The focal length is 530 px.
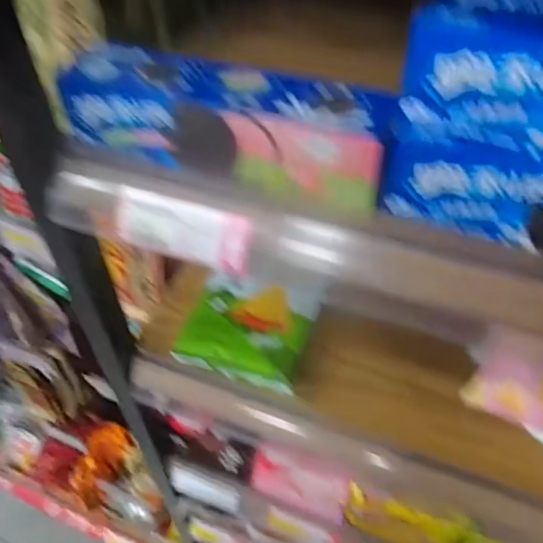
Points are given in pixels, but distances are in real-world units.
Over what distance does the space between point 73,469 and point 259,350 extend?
1.05 m

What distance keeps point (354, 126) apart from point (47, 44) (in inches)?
11.32

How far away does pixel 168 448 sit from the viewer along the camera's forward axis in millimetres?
730

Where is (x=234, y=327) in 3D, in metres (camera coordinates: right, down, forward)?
(-0.035, 0.052, 0.487)

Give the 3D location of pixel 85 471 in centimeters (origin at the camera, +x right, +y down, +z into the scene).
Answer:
(-46.1, 49.6, 130.7)

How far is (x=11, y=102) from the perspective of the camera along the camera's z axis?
1.047 feet

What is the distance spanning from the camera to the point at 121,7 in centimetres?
40.2

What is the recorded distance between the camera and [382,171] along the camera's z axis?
29.2cm

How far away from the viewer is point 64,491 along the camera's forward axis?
137.9 centimetres

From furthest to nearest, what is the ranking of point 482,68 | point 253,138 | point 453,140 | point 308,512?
point 308,512 → point 253,138 → point 453,140 → point 482,68

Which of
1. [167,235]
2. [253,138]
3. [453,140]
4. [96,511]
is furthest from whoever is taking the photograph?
[96,511]

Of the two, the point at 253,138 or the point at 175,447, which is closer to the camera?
the point at 253,138

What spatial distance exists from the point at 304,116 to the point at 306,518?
56.3 centimetres

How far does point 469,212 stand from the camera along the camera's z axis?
284 mm

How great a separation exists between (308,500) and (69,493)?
3.159 feet

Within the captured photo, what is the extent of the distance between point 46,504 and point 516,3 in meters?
1.54

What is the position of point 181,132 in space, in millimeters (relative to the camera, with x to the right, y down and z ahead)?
(-54, -83, 315)

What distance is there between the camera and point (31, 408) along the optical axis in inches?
52.70

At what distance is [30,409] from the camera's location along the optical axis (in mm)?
1346

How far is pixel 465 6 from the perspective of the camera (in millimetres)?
248

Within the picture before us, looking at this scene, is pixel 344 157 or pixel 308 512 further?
pixel 308 512

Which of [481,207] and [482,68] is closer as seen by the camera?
[482,68]

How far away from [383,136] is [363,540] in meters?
0.57
